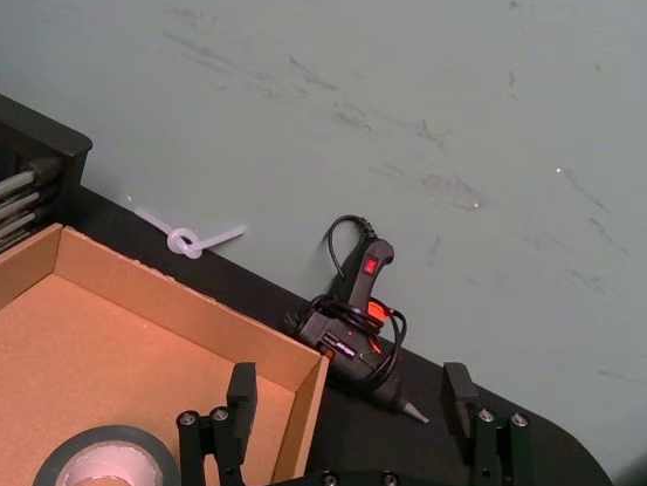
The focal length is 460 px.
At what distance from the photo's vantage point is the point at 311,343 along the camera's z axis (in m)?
0.332

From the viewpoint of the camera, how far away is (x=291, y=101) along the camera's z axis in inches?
13.63

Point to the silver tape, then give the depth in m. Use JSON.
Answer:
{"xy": [103, 479], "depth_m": 0.228}

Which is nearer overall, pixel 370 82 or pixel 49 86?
pixel 370 82

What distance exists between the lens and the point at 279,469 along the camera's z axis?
10.36 inches

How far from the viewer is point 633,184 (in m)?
0.322

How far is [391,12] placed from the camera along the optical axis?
1.007 feet

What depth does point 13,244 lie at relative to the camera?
0.284 m

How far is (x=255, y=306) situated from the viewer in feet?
1.261

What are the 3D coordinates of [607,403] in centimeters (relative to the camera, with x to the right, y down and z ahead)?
(25.7, 14.5, 40.7)

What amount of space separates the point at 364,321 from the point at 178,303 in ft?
0.431

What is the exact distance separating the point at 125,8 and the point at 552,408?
19.46 inches

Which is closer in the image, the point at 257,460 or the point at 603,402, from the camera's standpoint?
the point at 257,460

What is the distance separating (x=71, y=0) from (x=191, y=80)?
0.108 m

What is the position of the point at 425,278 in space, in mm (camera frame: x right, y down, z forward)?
(86, 29, 387)

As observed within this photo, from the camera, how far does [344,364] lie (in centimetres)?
33.5

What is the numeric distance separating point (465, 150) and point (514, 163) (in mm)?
37
